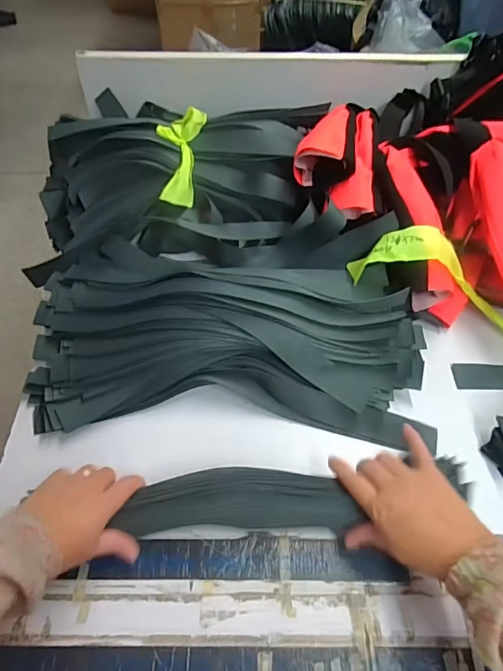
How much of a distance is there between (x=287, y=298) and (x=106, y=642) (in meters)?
0.422

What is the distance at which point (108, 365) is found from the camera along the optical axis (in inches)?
22.69

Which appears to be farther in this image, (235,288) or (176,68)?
(176,68)

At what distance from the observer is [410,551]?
41.0 cm

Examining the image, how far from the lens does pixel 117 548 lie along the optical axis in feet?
1.488

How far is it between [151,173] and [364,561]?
23.50 inches

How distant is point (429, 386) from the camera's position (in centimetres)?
63.0

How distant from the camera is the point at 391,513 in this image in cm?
43.2

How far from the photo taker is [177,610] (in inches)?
17.95

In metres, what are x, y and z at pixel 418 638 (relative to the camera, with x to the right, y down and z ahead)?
(0.159, 0.289, 0.444)

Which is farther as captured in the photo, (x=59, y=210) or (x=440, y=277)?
(x=59, y=210)

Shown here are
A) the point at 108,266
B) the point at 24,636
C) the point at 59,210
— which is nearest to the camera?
the point at 24,636

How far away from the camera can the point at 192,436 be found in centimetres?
60.5

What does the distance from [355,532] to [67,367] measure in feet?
1.278

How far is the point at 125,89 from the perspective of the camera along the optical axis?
80.6 cm

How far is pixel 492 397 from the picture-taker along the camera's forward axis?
583mm

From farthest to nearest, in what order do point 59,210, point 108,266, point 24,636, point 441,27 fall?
point 441,27, point 59,210, point 108,266, point 24,636

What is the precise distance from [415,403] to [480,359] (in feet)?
0.364

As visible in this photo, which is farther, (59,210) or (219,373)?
(59,210)

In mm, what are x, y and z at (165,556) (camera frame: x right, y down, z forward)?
(-89, 230, 485)

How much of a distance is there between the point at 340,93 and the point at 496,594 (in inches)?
30.02

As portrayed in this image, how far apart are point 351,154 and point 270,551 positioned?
52.4cm

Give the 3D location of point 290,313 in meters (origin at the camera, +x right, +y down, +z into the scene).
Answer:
(0.050, -0.027, 0.593)
